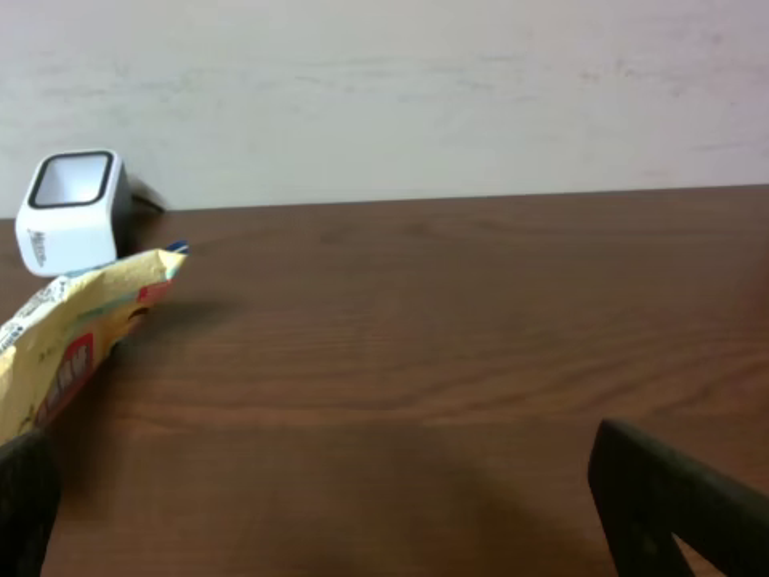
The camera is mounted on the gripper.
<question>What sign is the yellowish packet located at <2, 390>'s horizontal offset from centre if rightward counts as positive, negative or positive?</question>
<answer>Negative</answer>
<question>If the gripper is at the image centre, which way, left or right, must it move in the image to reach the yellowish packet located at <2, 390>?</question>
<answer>Left</answer>
